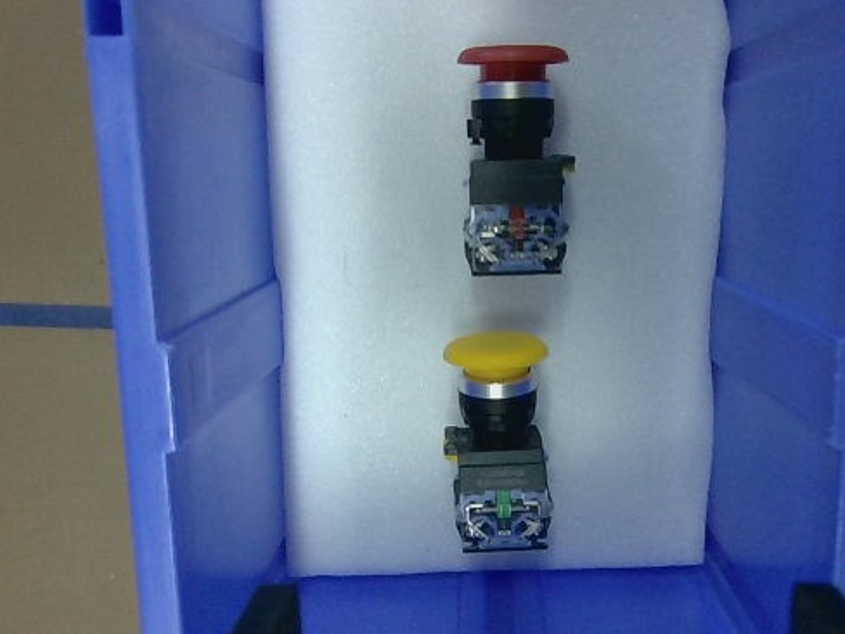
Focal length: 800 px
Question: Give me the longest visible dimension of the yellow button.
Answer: I'd say 0.035m.

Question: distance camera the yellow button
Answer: Depth: 0.284m.

